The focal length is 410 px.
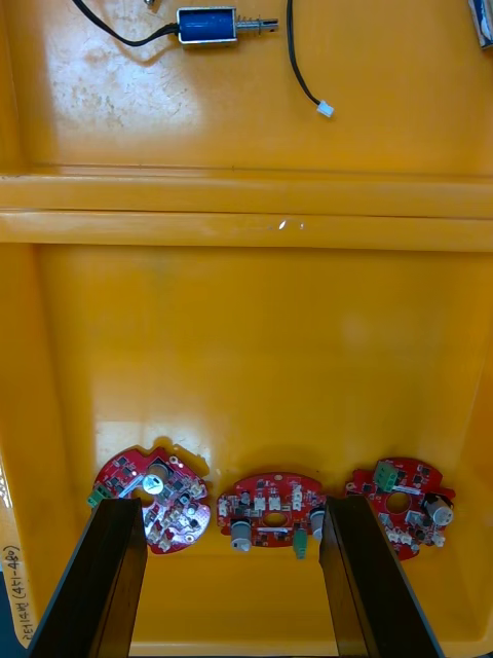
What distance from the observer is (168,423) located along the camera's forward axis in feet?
0.961

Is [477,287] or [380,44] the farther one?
[477,287]

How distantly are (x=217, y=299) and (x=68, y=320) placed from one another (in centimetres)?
10.0

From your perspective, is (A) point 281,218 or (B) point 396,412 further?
(B) point 396,412

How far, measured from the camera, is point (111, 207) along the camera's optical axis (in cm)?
18.2

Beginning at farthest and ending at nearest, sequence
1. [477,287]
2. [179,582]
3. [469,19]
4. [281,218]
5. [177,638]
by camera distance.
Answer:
[179,582], [177,638], [477,287], [469,19], [281,218]

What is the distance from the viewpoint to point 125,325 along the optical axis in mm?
268

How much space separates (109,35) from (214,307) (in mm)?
163

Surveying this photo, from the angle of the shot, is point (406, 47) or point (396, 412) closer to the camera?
point (406, 47)

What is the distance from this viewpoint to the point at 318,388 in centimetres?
28.5

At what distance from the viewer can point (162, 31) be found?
0.210 meters

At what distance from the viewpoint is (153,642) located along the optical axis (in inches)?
11.29

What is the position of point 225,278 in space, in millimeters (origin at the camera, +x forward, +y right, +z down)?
(258, -7, -26)

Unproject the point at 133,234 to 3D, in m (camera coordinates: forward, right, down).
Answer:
(0.186, -0.048, -0.039)

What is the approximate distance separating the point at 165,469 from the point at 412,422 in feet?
0.605

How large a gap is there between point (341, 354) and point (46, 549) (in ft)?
0.801

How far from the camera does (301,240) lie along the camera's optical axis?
18.8cm

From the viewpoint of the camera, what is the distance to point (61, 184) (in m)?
0.178

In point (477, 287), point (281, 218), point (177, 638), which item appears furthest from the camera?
point (177, 638)

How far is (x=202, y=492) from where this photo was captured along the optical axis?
297 mm

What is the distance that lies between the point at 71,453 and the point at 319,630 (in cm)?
22.5

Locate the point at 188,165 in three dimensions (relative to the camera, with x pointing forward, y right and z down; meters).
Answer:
(0.236, -0.028, -0.090)

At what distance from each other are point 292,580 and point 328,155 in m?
0.318
